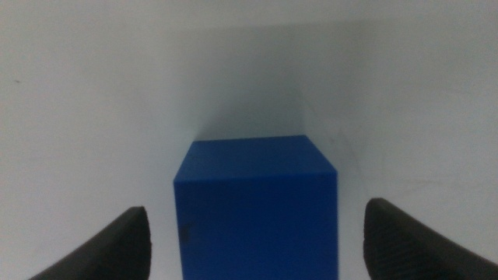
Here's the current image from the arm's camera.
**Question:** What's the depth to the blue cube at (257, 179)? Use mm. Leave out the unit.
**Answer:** 105

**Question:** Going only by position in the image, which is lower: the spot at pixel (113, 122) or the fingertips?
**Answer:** the fingertips

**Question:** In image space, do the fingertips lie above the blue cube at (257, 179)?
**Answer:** no

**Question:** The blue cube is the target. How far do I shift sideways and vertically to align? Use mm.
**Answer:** 1 left; 23 up

